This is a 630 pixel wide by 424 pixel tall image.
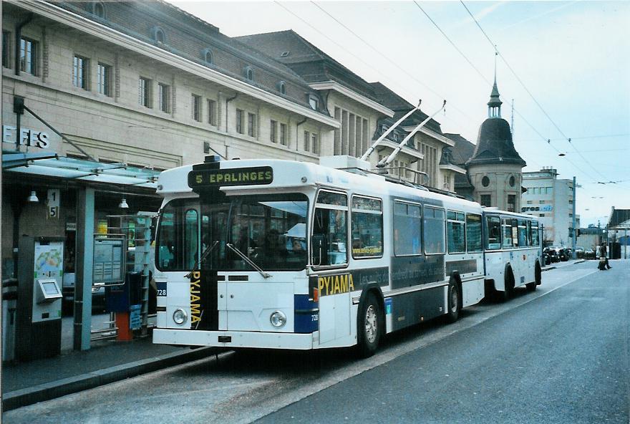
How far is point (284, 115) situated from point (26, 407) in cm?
2838

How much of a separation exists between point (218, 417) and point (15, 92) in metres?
16.0

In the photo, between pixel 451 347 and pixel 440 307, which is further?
pixel 440 307

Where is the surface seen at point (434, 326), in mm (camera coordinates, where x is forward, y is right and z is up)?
(14578, 2556, -2449)

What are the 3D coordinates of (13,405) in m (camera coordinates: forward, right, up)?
(7.25, -3.20, -2.05)

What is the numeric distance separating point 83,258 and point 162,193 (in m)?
1.86

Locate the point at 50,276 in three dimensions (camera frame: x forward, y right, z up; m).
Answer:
(9.91, -3.83, -0.94)

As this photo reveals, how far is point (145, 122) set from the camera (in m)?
25.0

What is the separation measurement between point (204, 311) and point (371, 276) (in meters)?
2.77

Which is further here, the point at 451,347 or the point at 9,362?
the point at 451,347

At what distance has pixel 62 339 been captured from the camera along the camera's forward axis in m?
11.8

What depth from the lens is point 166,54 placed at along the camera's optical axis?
2492cm

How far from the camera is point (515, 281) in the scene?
72.7 feet

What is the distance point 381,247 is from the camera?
36.1 feet

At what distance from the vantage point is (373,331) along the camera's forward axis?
415 inches

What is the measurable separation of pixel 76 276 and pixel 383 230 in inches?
191

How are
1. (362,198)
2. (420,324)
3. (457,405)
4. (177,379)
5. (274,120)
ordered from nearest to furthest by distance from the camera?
(457,405), (177,379), (362,198), (420,324), (274,120)

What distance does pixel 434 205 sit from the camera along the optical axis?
1423 centimetres

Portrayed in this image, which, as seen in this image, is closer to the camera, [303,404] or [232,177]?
[303,404]

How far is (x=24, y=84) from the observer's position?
65.3 feet

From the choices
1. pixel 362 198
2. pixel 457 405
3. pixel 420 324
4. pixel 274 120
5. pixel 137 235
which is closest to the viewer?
pixel 457 405

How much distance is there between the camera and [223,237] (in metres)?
9.05

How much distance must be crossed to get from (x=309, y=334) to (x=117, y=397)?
239 centimetres
